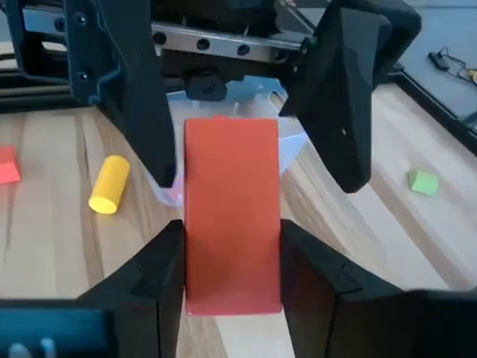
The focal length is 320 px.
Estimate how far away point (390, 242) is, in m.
0.375
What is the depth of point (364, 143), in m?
0.121
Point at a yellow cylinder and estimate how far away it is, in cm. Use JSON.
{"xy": [109, 184], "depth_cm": 34.2}
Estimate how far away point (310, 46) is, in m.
0.157
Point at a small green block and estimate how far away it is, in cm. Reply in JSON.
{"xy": [423, 181], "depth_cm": 43.6}
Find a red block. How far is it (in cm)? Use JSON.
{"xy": [233, 213], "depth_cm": 9.9}
